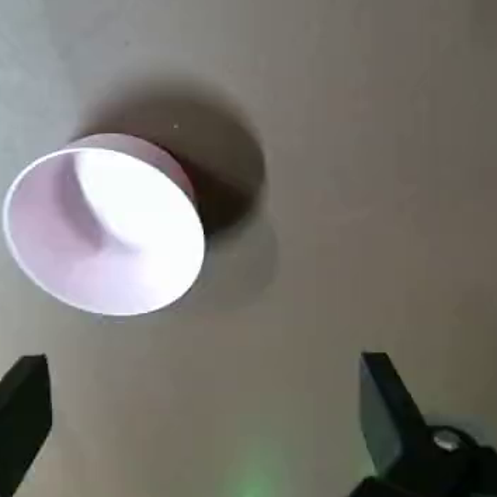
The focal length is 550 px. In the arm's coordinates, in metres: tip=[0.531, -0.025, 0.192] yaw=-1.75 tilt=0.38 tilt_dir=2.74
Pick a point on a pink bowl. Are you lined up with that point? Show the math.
Pink bowl: at (101, 222)
Where the gripper would land: (253, 112)
Offset right in the picture ≈ -0.105 m
Offset up in the picture ≈ -0.085 m
Picture right, in the arm's axes = (cos(yaw), sin(yaw)) = (cos(-1.75), sin(-1.75)) = (-0.178, -0.984)
Picture up, in the arm's axes = (-sin(yaw), cos(yaw)) = (0.984, -0.178)
Move = offset right × picture right + offset up × picture up = -0.105 × (-0.178, -0.984) + (-0.085) × (0.984, -0.178) = (-0.065, 0.118) m
Target = tip + move = (0.531, -0.025) + (-0.065, 0.118) = (0.466, 0.093) m
Length of the move = √((-0.065)² + 0.118²) = 0.135 m
Lined up (within 0.02 m)? 0.135 ≥ 0.02, so no
